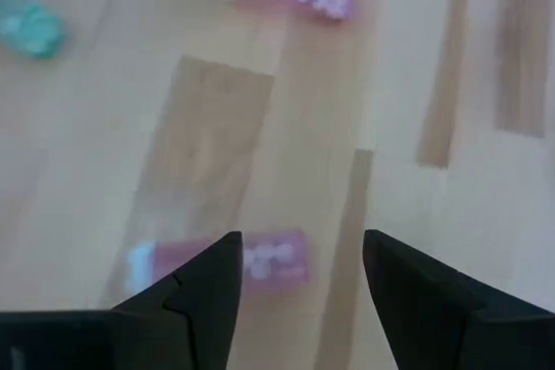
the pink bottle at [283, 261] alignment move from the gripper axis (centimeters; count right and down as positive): -0.6, 2.1
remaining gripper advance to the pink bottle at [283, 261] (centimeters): 2.4
